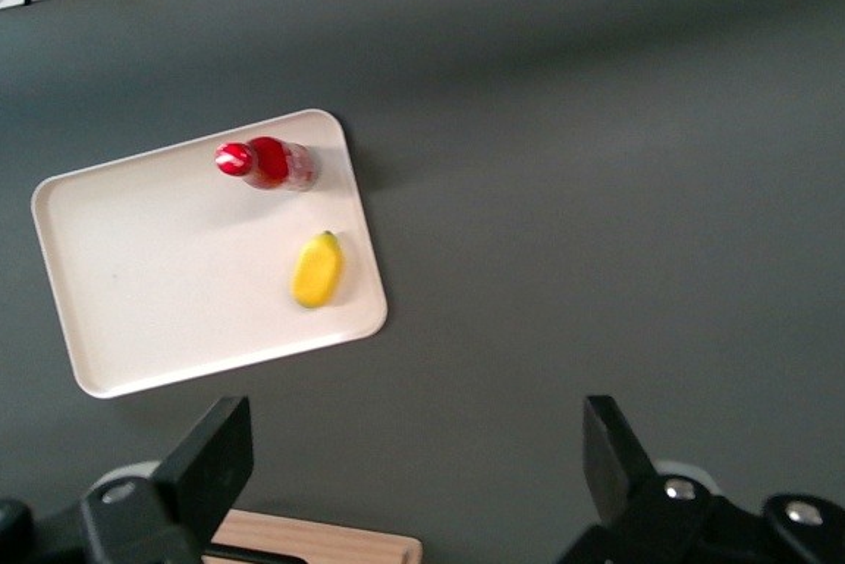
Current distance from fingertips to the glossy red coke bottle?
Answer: 393 mm.
